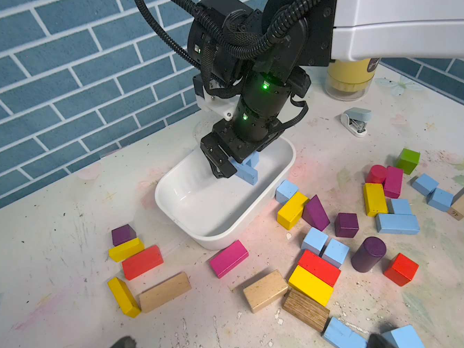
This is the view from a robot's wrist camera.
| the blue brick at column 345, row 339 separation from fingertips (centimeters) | 26.8 |
